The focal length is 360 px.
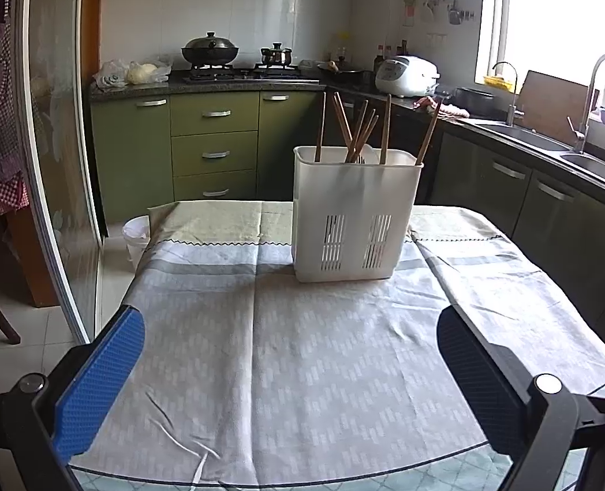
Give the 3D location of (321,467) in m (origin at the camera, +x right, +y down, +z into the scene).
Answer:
(0.016, 0.172, 0.236)

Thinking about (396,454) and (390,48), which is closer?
(396,454)

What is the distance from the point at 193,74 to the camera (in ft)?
5.689

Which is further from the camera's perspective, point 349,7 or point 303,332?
point 349,7

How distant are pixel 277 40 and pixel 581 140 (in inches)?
74.76

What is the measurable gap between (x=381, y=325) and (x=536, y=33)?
1734 mm

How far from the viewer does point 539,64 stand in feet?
4.145

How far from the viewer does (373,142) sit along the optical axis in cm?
156.0

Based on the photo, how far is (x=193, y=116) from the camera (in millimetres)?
1609

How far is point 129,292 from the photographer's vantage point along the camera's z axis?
0.386 m

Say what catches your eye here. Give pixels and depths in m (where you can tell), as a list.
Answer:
- counter [447, 118]
- utensil holder [354, 214]: 0.394 m

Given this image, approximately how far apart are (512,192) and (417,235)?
0.643 meters

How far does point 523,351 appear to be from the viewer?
341 mm

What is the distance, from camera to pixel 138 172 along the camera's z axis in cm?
163.6

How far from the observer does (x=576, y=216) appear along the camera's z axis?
77.3 centimetres

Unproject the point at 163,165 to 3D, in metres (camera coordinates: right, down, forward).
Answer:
(-0.706, -0.399, 1.677)

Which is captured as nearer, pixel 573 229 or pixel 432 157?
pixel 573 229

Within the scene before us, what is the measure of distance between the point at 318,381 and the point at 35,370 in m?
1.206
